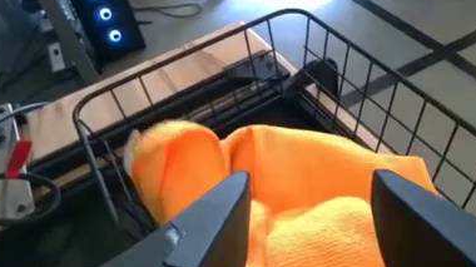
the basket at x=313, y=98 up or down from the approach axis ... down
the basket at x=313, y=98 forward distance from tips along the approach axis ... 34.1 cm
